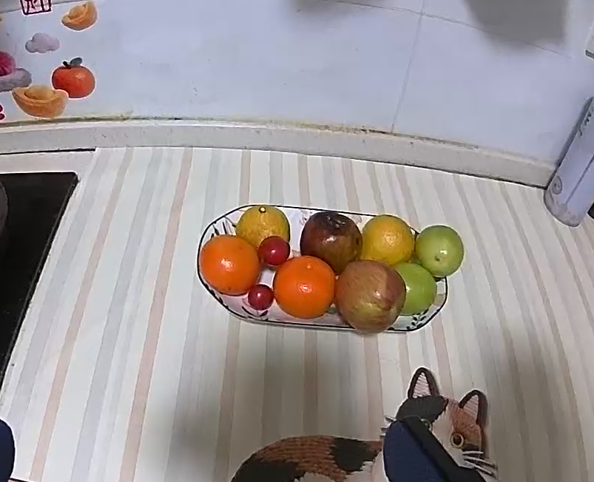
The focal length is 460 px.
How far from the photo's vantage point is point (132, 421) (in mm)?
367

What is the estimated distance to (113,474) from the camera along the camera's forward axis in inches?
13.06

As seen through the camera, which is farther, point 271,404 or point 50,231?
point 50,231

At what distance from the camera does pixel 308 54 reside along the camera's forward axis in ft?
1.783

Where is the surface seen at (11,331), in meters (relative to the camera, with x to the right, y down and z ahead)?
(-0.296, 0.092, 0.399)

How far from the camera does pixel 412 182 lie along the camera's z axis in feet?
2.110

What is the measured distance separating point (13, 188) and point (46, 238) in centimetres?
12.3

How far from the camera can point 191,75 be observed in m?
0.554

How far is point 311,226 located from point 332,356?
13.4 cm

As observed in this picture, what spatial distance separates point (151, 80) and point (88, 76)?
87mm

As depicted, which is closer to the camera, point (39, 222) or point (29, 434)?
point (29, 434)

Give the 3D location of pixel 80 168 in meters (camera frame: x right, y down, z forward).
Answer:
(-0.298, -0.108, 0.579)

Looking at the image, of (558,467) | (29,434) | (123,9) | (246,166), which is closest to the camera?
(29,434)

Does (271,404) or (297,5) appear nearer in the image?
(271,404)

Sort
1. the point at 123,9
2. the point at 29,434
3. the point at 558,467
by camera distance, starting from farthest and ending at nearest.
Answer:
the point at 123,9
the point at 558,467
the point at 29,434

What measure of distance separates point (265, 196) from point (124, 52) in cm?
26.2

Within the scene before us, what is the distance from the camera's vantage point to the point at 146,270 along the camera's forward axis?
1.576 feet

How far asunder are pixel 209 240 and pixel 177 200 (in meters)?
0.137

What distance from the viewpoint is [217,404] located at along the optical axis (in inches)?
15.48

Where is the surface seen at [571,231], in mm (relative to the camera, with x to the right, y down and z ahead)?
(452, -27, 643)

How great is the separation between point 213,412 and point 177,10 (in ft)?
1.478

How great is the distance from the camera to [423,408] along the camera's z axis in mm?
420

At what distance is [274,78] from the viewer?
568 millimetres
